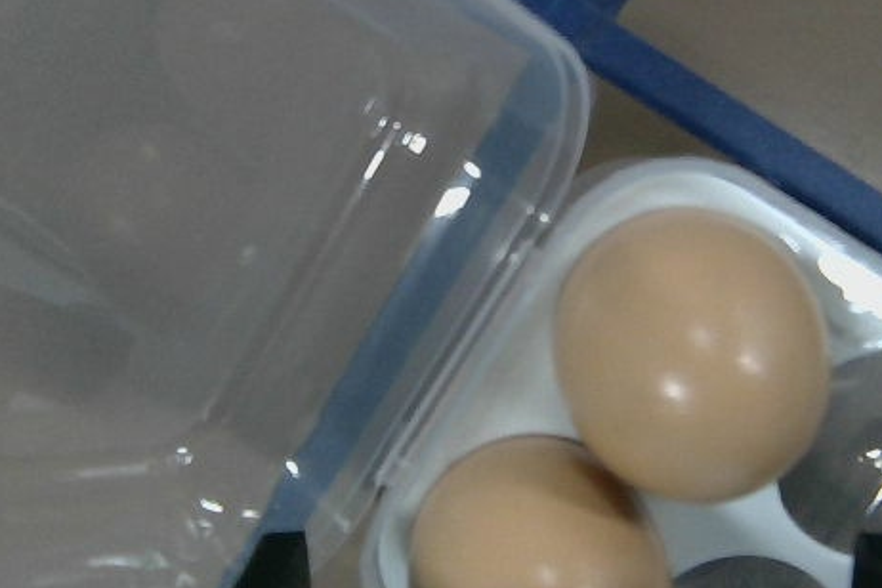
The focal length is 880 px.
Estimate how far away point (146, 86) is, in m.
0.166
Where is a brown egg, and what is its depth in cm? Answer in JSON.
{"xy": [539, 566], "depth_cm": 12.7}
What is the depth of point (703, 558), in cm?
15.6
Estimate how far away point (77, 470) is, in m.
0.183
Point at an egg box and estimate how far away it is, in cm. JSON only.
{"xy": [224, 155], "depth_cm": 16.9}
